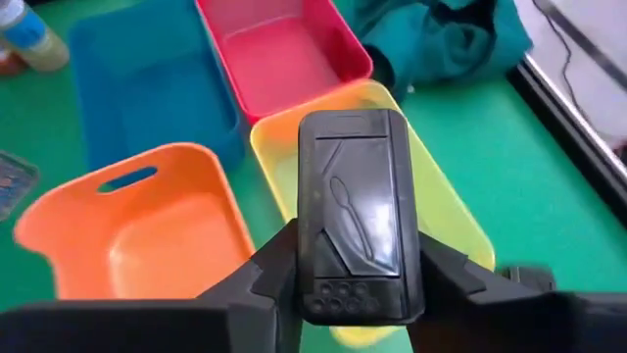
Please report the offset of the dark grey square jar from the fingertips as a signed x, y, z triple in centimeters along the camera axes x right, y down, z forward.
(0.0, -1.0, -2.8)
